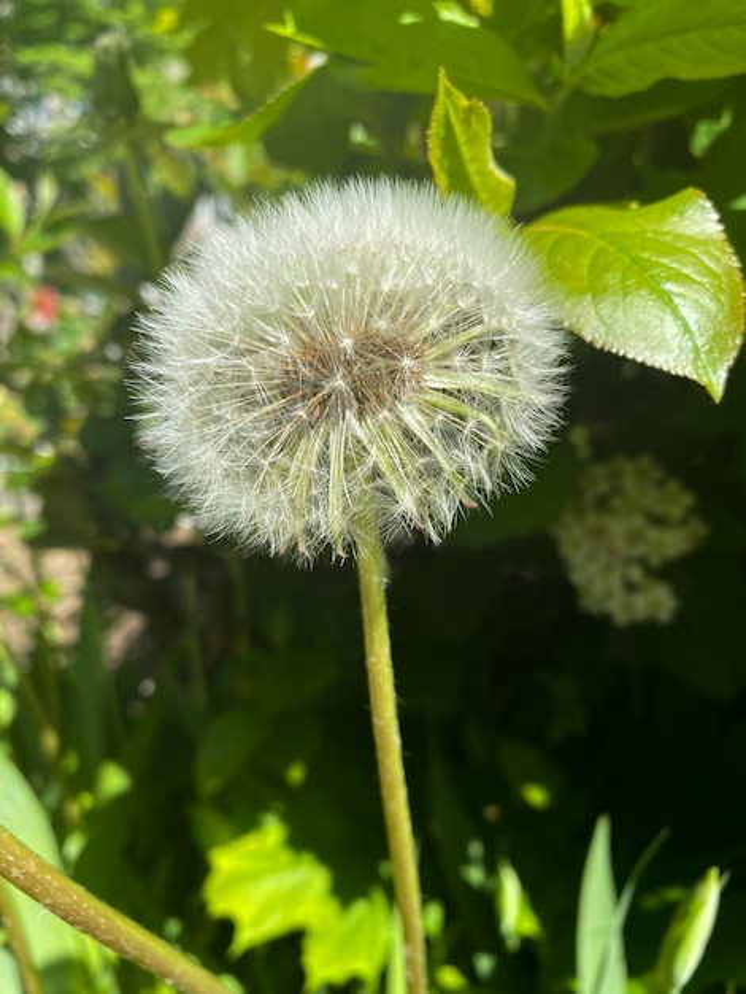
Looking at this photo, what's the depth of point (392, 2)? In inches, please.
~8.7in
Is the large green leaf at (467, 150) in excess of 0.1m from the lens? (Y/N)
Y
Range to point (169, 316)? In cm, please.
~20.8cm
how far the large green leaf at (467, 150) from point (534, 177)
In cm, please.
~4.0cm
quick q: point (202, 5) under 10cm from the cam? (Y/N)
N
